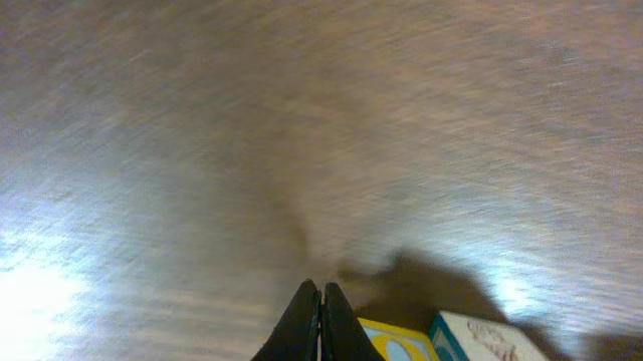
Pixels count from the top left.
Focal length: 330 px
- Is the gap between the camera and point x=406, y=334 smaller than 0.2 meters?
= Yep
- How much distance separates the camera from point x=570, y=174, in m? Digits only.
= 0.104
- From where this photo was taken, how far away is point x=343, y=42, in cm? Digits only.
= 9.5
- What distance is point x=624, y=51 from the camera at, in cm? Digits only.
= 9.7
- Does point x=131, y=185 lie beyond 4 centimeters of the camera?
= Yep
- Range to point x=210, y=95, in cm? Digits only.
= 9.7
